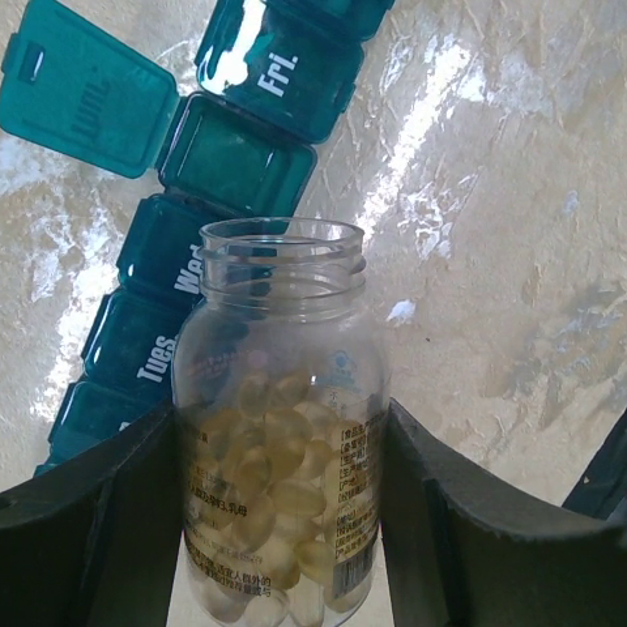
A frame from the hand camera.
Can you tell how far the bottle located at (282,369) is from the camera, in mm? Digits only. 104
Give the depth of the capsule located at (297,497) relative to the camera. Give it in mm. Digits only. 106
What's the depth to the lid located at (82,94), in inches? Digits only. 4.4
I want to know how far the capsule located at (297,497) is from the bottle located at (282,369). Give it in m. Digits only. 0.027
